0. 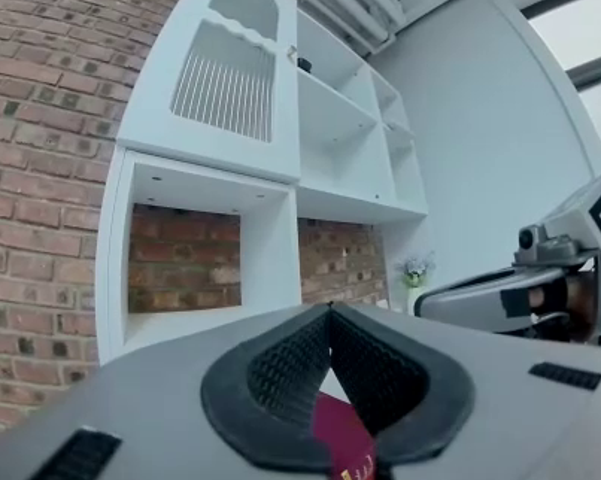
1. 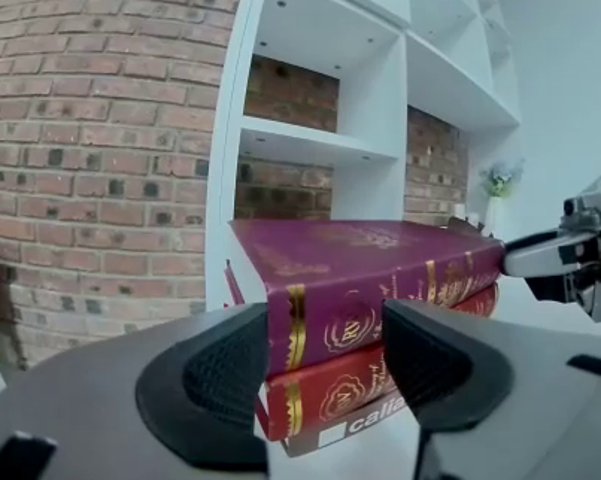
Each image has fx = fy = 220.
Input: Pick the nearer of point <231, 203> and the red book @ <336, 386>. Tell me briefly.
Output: The nearer one is the red book @ <336, 386>.
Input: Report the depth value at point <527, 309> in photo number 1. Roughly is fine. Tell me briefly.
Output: I'd say 607 millimetres.
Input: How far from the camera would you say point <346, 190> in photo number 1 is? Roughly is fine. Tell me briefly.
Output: Roughly 483 millimetres from the viewpoint.
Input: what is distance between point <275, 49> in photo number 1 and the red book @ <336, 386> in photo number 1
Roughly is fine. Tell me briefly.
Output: Around 564 millimetres, point to point.
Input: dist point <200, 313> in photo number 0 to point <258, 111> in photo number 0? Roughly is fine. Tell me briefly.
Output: It's about 430 millimetres.
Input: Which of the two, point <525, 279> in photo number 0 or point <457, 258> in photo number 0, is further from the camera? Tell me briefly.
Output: point <457, 258> in photo number 0
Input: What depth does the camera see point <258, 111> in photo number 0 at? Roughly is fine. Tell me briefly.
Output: It's roughly 375 millimetres from the lens.
